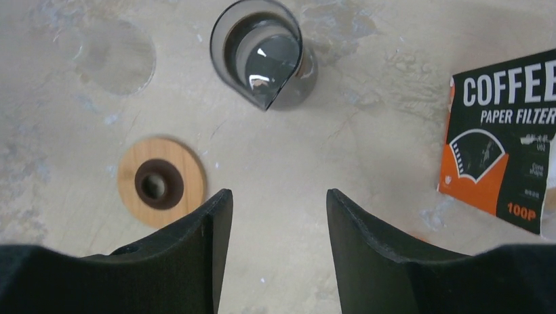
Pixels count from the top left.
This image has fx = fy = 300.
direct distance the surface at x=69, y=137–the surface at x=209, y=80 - 216 mm
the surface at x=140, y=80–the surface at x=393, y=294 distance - 395 mm
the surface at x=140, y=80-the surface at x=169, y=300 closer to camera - the surface at x=169, y=300
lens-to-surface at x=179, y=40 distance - 363 mm
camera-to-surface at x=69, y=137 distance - 404 mm
